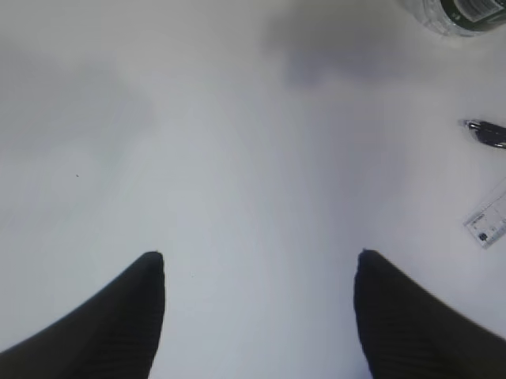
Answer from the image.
- required lateral move for the bottle: Right.
- the bottle distance along gripper axis: 18.5 cm.
